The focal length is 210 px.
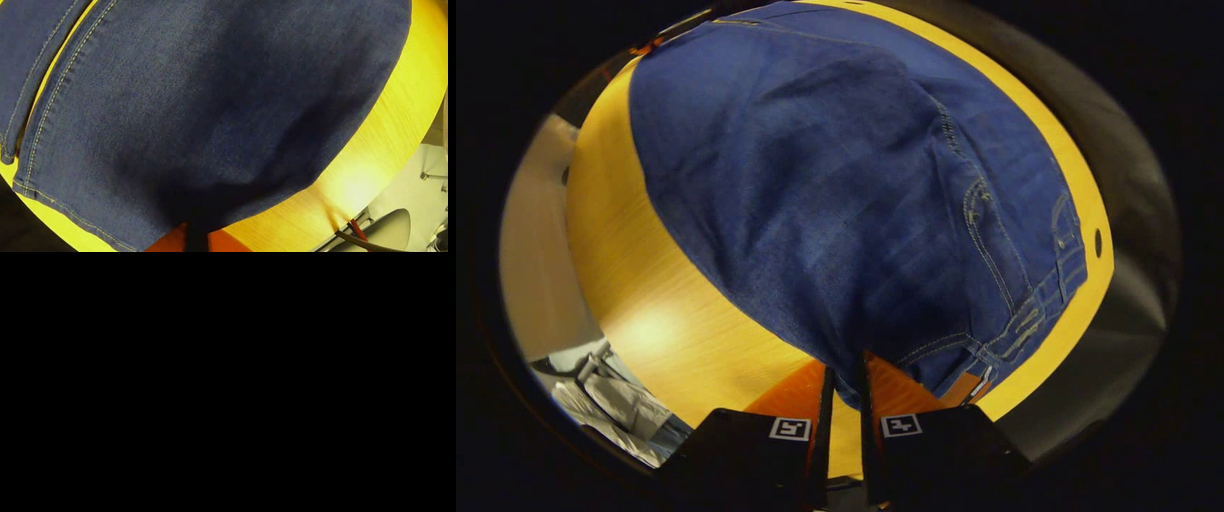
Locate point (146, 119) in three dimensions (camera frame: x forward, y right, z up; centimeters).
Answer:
(10.5, -4.1, 0.4)

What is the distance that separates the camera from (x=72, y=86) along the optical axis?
0.327 feet

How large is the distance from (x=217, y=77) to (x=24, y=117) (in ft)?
0.460

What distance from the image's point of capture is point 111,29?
0.097 meters

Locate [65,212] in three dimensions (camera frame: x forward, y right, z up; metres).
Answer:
(0.108, -0.117, -0.071)

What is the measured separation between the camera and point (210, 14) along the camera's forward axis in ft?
0.325

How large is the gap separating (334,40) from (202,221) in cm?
14.6

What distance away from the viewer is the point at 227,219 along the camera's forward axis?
0.365 ft

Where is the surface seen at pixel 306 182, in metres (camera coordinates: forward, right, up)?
(0.108, 0.047, -0.035)

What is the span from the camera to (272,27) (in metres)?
0.101

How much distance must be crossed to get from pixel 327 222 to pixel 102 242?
16.7 cm

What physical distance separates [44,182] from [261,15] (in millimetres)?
189

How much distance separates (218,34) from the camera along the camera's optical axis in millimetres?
102

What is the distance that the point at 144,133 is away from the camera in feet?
0.349

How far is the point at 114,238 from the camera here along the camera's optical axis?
11.2 cm

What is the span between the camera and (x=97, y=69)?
0.328 ft

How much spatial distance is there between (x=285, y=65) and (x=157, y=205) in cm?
11.7

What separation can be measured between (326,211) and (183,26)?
0.507ft
